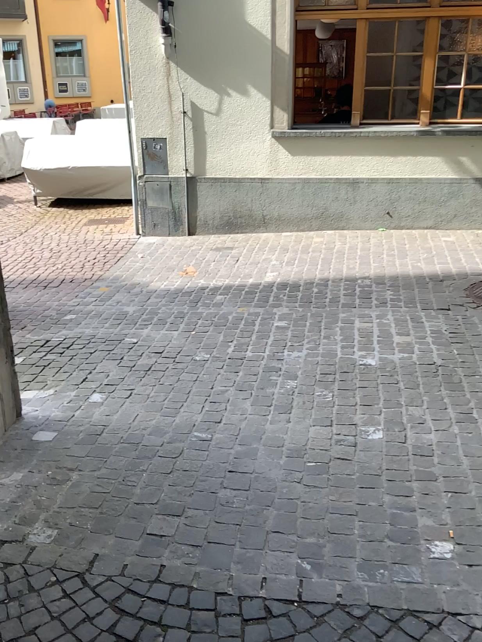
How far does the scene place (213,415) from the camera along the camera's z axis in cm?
322

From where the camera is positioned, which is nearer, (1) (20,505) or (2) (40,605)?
(2) (40,605)

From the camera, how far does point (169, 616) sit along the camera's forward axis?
193 centimetres

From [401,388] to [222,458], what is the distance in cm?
119

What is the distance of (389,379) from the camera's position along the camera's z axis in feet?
11.7

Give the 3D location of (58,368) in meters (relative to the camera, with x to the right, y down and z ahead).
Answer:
(-1.13, 0.29, 3.85)

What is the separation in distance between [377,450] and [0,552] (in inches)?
64.6

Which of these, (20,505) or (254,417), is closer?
(20,505)

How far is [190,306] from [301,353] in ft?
4.13

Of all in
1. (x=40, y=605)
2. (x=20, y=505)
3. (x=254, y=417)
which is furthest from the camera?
(x=254, y=417)

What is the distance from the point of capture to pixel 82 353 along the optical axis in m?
4.06

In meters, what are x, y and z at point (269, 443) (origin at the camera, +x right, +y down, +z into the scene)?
(0.13, 0.58, 2.94)

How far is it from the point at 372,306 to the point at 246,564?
2948 millimetres

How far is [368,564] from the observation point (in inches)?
85.0

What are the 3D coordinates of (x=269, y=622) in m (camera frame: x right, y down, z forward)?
(0.09, 0.93, 1.92)

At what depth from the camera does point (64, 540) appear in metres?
2.25

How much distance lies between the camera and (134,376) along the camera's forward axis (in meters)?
3.67

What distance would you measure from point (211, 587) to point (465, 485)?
3.78ft

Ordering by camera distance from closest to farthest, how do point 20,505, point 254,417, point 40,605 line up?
point 40,605, point 20,505, point 254,417

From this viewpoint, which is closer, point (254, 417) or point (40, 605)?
point (40, 605)

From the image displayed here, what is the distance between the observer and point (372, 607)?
1.97 meters

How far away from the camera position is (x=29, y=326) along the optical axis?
4.67 metres

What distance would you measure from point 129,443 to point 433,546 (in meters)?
1.42
